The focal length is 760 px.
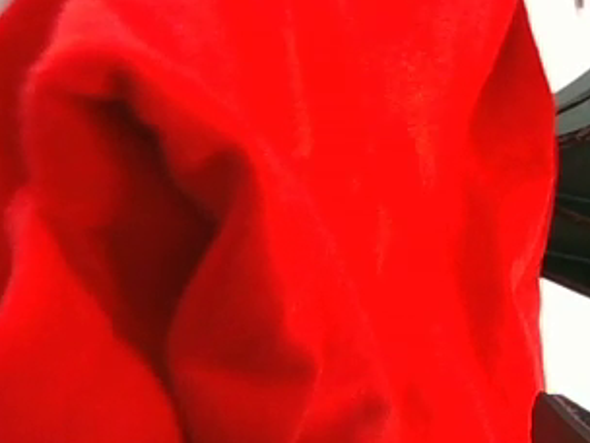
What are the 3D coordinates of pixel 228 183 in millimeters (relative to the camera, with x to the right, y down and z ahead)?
(-9, -5, 103)

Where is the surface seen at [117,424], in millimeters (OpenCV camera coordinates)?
(-23, 25, 95)

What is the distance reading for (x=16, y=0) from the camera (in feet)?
0.426

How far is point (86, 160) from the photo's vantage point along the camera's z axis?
10.3 cm

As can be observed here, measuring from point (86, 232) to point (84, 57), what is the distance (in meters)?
0.022

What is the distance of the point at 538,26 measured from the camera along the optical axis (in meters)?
0.425

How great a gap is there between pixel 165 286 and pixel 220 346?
12 mm

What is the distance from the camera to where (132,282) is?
0.105 metres

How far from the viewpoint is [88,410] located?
0.303ft

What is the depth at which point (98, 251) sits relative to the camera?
0.340 ft

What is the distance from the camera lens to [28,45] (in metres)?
0.127

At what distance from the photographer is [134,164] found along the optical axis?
106 millimetres

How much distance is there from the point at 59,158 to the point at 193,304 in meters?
0.025

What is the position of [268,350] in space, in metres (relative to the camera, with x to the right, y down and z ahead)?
(-0.004, 0.017, 0.103)

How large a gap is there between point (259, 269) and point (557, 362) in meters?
0.407

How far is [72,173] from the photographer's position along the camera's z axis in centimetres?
10.3

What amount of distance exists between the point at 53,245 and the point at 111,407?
0.072ft
